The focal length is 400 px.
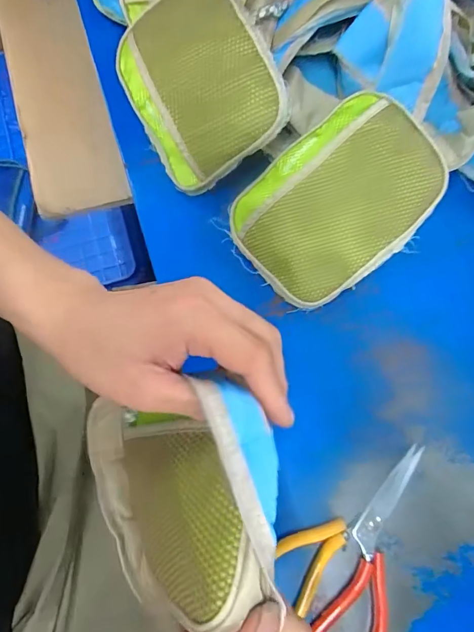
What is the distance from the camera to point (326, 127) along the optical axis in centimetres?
35.9

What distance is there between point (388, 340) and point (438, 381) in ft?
0.192

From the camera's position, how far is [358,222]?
35.9 centimetres

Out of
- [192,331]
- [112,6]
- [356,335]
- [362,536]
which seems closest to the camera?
[192,331]

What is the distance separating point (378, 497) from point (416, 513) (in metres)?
0.037

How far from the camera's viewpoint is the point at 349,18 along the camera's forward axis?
35.7 cm

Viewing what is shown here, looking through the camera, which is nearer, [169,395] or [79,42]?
[169,395]

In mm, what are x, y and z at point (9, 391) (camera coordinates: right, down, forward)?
(-226, 75, 393)

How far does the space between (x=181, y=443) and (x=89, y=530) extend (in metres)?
0.260

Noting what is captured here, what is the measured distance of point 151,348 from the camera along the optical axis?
8.17 inches

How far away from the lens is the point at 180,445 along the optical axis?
253 millimetres

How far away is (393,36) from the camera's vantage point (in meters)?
0.329

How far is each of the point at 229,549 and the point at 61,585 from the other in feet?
0.757

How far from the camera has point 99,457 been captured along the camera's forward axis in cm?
33.8

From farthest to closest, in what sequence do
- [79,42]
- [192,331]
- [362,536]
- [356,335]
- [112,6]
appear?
[79,42]
[112,6]
[356,335]
[362,536]
[192,331]

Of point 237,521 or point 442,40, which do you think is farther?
point 442,40

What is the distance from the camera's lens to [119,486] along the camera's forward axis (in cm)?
34.2

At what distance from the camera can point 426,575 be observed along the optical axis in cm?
32.8

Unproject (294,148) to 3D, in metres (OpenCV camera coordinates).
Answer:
(0.053, -0.153, 0.362)

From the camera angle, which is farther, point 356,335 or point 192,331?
point 356,335

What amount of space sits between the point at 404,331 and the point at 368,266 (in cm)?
7.5

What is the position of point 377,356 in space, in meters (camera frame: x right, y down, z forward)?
(0.132, 0.038, 0.373)

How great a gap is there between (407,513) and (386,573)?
5.0 cm
